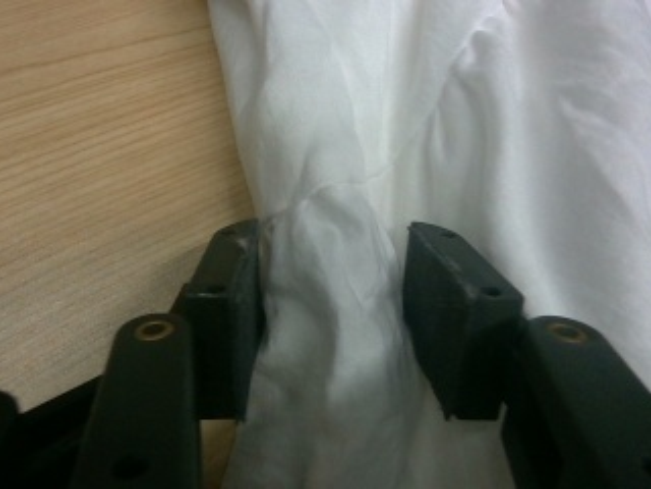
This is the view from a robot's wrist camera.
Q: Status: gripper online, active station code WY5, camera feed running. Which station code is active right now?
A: The active station code is WY5.
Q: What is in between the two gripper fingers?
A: A piece of fabric is between the two gripper fingers.
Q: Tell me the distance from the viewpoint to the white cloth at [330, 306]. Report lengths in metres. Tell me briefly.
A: The depth is 0.096 m.
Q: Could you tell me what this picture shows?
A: It shows a close-up of a robot gripper's two black fingers on either side of a fold of white cloth lying on a light wood-grain surface.
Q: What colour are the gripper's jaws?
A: The gripper's jaws are black.
